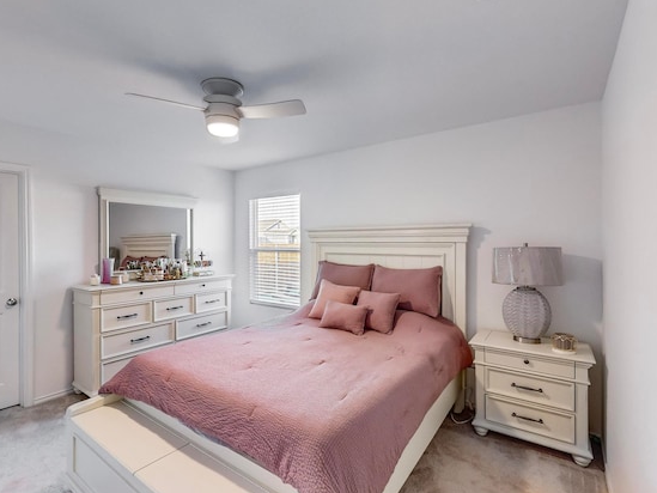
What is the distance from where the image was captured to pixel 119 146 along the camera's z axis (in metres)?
3.34

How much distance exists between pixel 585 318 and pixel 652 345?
5.27 feet

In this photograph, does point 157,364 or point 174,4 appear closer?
point 174,4

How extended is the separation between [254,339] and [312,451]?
48.3 inches

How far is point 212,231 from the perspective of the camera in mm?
4343

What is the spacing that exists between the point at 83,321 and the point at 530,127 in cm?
410

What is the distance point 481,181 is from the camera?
2920mm

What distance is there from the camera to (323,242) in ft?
12.2

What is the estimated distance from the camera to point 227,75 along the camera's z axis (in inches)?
77.8

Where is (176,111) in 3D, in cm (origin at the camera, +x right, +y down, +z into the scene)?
(-116, -102, 250)

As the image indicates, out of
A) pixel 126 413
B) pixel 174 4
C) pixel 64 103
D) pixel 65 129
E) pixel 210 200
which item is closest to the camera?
pixel 174 4

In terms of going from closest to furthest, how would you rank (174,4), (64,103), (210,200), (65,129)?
(174,4)
(64,103)
(65,129)
(210,200)

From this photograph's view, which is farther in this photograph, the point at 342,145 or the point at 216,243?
the point at 216,243

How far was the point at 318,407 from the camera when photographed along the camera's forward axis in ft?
4.78

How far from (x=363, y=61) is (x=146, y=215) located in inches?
114

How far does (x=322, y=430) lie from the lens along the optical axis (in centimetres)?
131

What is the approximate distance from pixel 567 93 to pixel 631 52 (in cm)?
99

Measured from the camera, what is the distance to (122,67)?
6.10ft

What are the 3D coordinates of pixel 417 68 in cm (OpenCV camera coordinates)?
(50, -103, 198)

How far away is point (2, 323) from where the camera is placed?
271 cm

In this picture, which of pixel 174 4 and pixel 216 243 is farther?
pixel 216 243

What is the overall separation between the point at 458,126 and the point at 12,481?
3.95 meters

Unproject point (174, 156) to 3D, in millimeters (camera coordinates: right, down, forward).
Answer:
(-1759, -1026, 3732)
